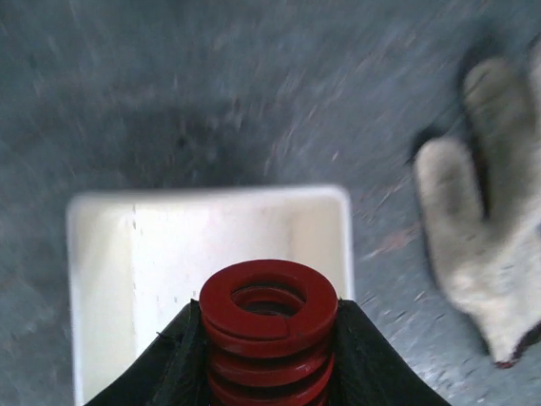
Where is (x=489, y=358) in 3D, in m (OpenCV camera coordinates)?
(0.145, 0.104, 0.241)

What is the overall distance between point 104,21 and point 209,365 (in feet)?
0.699

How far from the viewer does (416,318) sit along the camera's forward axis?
0.235 metres

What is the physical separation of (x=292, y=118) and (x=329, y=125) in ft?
0.079

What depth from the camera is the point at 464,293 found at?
22.7 centimetres

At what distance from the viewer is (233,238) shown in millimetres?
220

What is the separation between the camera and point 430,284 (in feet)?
0.781

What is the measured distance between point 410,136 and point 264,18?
120 mm

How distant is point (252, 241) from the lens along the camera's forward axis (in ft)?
0.728

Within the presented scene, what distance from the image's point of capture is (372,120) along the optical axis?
0.787 ft

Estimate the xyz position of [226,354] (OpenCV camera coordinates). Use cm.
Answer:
(-0.9, 3.2, 7.8)

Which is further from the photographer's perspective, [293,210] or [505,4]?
[505,4]

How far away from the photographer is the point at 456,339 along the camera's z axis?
0.238 m

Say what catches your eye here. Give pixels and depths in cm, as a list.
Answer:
- white bin (107, 261): 20.8 cm

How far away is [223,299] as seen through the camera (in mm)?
86

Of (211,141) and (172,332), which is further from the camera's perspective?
(211,141)

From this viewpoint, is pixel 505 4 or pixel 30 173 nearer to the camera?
pixel 30 173

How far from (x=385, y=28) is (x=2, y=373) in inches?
12.06
